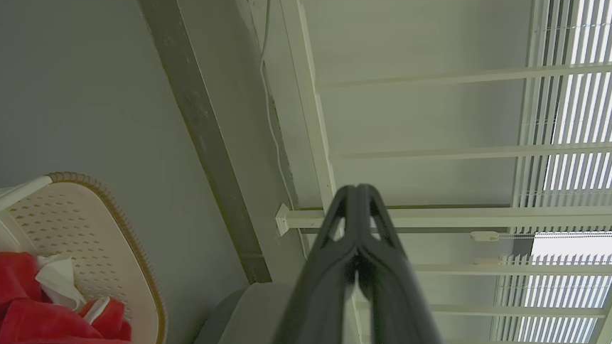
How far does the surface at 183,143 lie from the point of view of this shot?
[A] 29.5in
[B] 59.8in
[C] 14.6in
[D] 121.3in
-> [A] 29.5in
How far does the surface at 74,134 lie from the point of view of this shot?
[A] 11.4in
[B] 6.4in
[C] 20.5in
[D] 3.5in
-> [C] 20.5in
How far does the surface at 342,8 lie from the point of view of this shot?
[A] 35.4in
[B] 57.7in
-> [A] 35.4in
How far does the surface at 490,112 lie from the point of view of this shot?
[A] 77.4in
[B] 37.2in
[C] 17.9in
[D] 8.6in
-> [B] 37.2in
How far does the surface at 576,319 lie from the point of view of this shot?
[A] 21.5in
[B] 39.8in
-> [B] 39.8in
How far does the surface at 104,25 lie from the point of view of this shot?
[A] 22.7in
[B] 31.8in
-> [A] 22.7in
